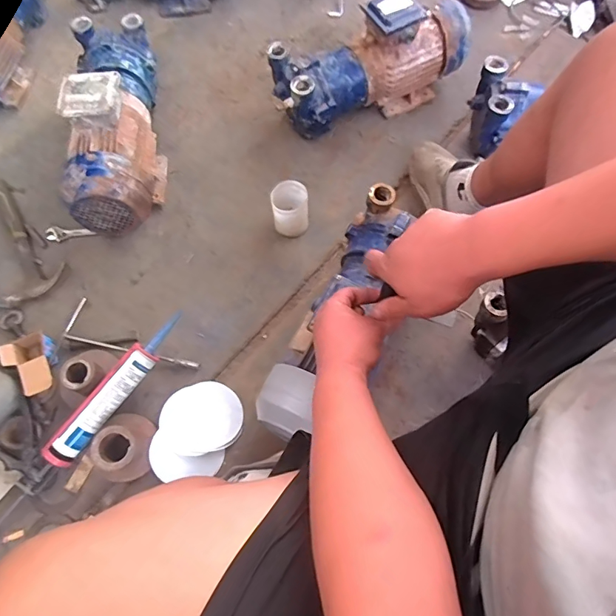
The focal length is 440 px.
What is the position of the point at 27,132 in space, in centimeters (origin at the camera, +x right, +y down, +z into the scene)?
(-72.2, -45.3, 115.3)

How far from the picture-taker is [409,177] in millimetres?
1048

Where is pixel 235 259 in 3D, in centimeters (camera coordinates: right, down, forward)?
(-15.8, -10.4, 97.0)

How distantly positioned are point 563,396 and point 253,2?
1.39 metres

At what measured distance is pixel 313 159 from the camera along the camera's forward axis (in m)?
1.07

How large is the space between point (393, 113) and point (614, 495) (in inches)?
42.09

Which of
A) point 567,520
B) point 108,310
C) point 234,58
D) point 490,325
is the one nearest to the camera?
point 567,520

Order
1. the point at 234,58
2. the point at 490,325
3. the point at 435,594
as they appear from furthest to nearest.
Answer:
the point at 234,58
the point at 490,325
the point at 435,594

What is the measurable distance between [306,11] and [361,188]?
0.64m

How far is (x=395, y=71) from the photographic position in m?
1.03

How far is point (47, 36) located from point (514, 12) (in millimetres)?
1334

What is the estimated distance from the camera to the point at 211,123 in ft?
3.68

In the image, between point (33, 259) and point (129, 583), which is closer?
point (129, 583)

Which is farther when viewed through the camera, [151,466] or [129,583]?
[151,466]

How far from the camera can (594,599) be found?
207 millimetres

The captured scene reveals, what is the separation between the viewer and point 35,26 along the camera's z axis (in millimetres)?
1253

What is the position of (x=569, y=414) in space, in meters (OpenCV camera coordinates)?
(0.191, 0.078, 0.321)

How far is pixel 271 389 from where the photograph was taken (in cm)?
71.0

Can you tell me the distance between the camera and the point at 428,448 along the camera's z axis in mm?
465

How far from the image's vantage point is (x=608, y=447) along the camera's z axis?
285 mm

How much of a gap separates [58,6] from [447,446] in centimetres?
152.8

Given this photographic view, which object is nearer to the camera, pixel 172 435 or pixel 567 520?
pixel 567 520

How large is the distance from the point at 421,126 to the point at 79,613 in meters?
1.16
